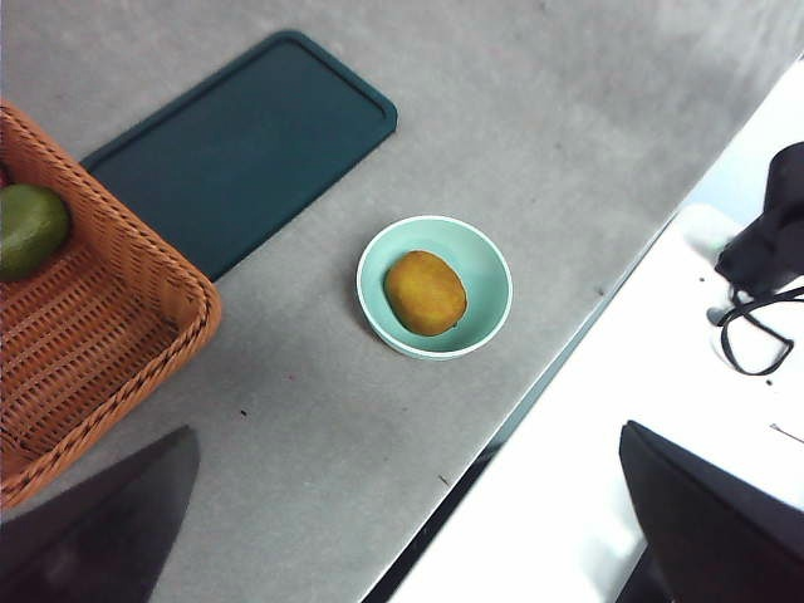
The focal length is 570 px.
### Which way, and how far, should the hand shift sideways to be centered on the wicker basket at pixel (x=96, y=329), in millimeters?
left: 237

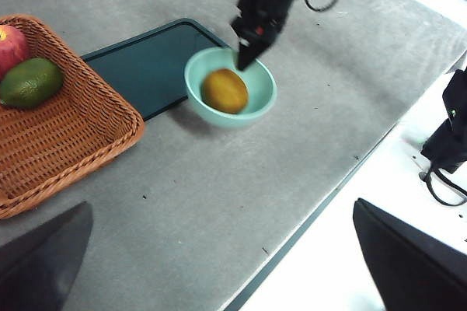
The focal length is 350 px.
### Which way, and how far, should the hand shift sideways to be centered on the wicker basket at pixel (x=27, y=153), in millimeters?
left: 239

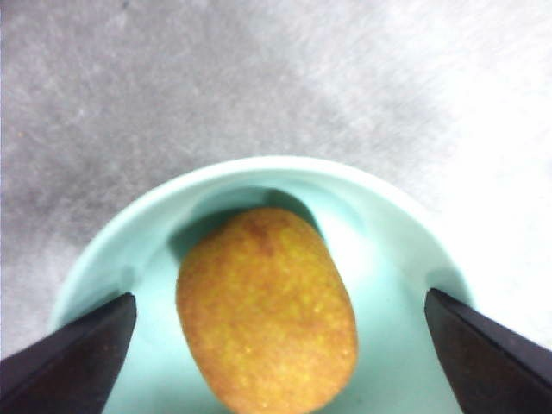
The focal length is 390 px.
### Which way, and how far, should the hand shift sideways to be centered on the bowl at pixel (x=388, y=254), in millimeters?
right: 41

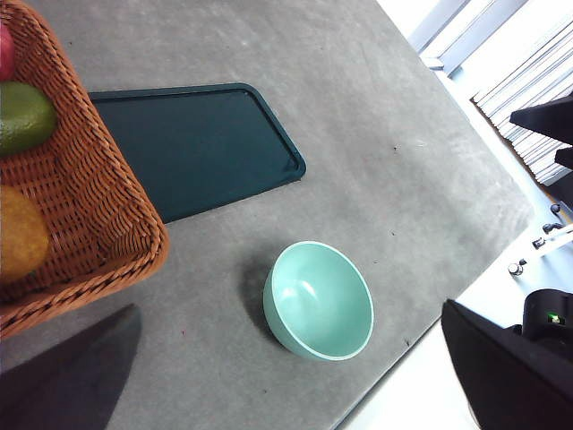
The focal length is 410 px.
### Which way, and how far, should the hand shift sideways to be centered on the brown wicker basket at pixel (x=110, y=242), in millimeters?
left: 154

